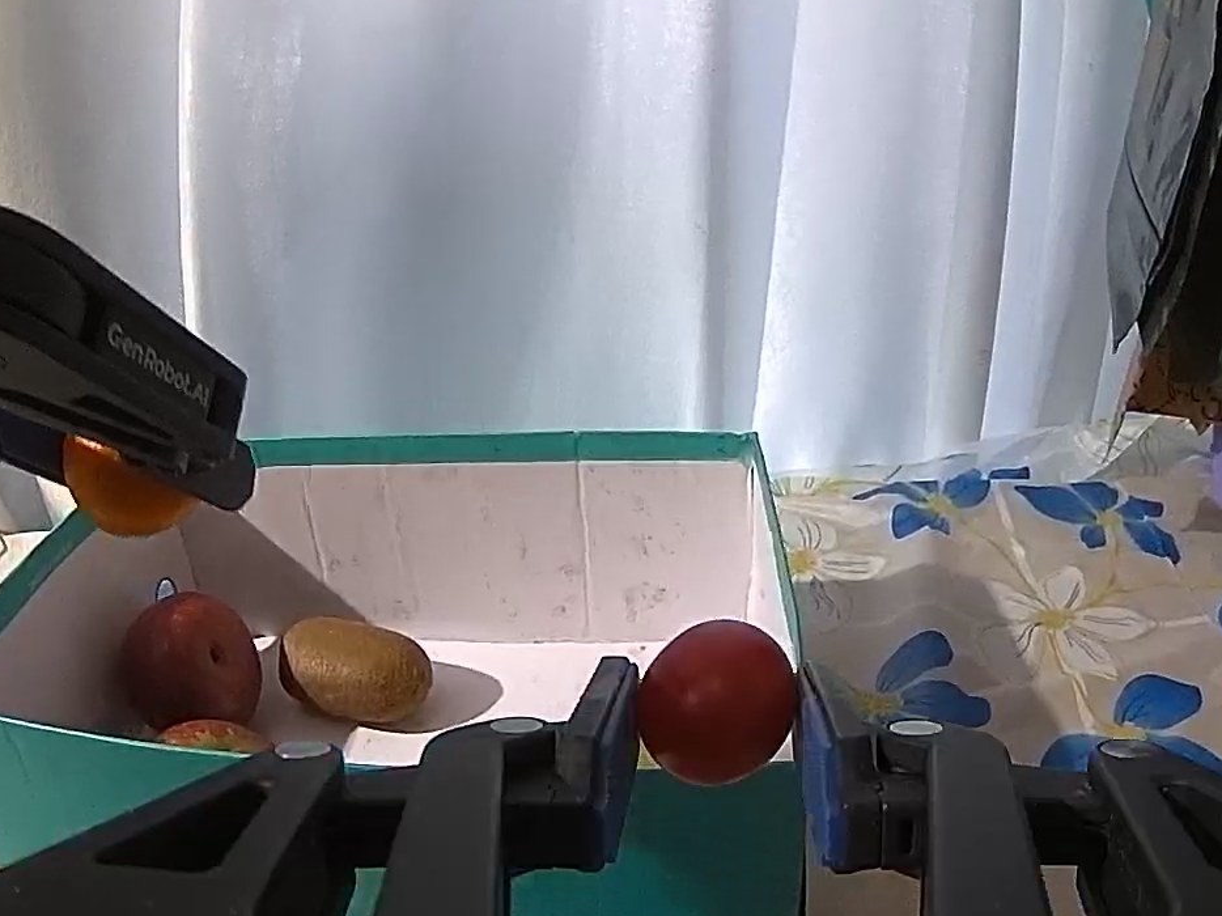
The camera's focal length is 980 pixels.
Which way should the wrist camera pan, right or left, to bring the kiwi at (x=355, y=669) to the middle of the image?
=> left
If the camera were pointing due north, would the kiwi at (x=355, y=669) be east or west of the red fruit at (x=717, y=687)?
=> west
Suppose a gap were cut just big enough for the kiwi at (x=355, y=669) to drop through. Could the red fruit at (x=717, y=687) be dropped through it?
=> yes
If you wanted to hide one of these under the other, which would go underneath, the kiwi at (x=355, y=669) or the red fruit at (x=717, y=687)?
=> the red fruit
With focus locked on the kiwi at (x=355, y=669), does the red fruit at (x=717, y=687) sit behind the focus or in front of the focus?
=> in front of the focus
